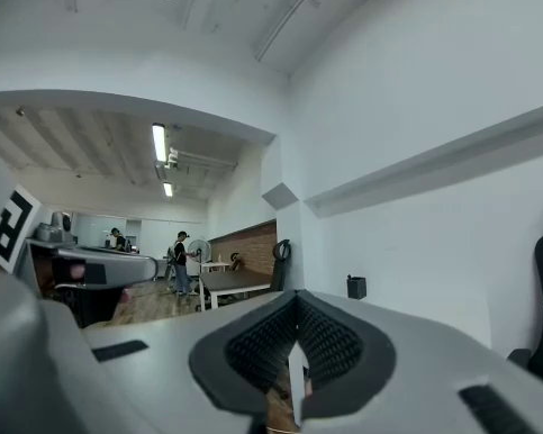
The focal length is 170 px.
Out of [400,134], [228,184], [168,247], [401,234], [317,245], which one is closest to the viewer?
[400,134]

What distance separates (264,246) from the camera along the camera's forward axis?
2375 millimetres

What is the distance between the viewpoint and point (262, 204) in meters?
2.259

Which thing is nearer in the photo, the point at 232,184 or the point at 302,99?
the point at 302,99

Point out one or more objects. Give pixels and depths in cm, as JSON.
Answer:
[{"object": "black cup", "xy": [355, 287], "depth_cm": 89.7}]

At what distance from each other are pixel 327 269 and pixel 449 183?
3.379ft

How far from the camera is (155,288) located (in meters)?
4.479

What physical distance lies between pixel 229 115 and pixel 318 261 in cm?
145.4

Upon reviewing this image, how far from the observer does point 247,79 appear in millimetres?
1474

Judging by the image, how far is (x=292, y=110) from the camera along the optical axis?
164.0 cm

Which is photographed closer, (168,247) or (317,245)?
(317,245)

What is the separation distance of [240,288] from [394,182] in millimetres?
1559

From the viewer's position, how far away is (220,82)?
132.9cm

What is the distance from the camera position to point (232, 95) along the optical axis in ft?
4.481

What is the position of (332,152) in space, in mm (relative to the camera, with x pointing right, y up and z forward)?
(428, 466, 1113)

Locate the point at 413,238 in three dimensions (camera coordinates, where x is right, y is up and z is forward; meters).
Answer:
(0.763, -0.130, 0.733)

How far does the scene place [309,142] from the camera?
53.07 inches

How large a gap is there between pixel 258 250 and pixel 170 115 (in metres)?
2.019
